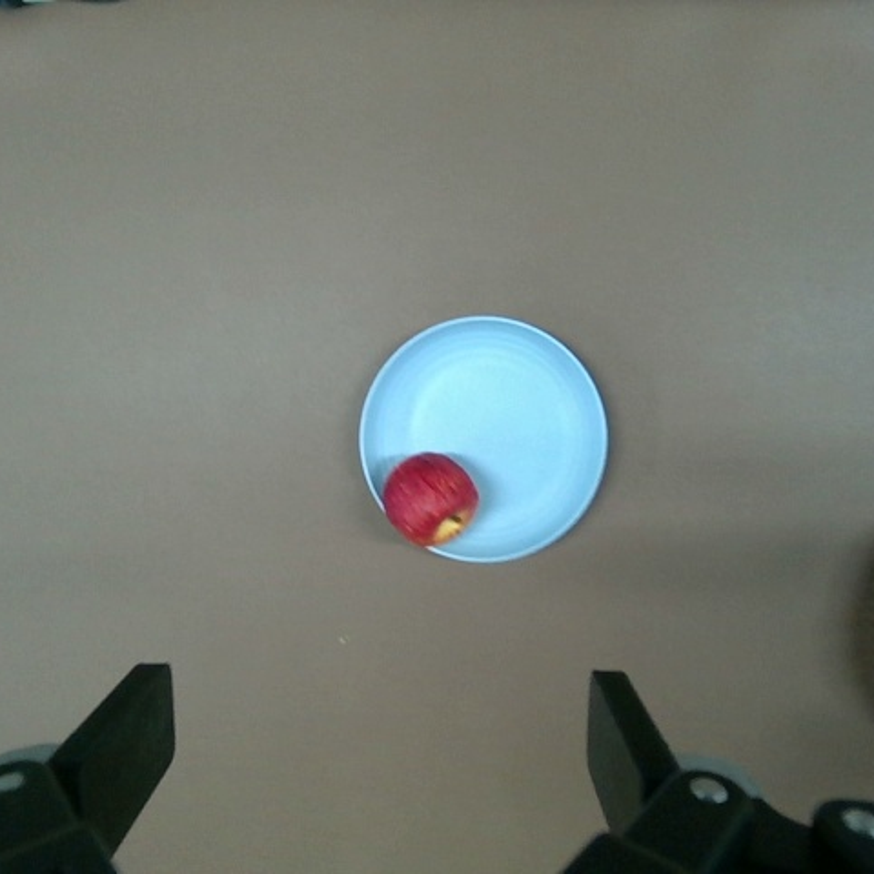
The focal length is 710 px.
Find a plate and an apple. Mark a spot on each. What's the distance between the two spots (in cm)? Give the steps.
Plate: at (521, 410), depth ≈ 58.7 cm
Apple: at (430, 501), depth ≈ 53.4 cm
Difference in the image plane ≈ 10.4 cm
Depth difference = 58.7 − 53.4 = 5.3 cm
Distance = √(difference in the image plane² + depth difference²) = √(10.4² + 5.3²) = 11.7 cm
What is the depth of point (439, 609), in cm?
61.1
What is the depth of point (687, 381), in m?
0.579
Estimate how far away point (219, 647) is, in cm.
63.4
